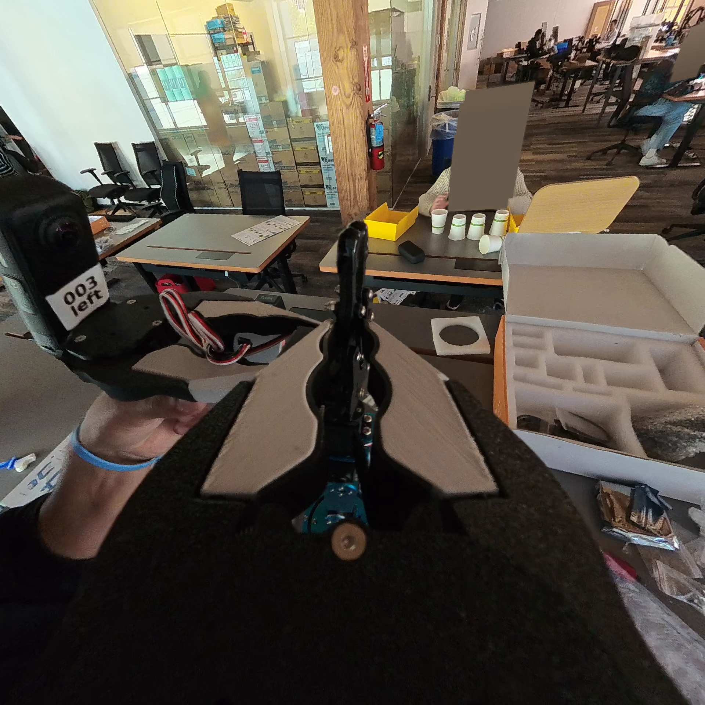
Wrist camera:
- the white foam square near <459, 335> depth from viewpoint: 723 mm
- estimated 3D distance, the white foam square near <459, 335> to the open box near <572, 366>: 237 mm
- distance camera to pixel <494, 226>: 1571 mm
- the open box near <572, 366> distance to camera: 546 mm
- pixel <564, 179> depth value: 4143 mm
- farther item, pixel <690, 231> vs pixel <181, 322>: Pixel <690, 231>
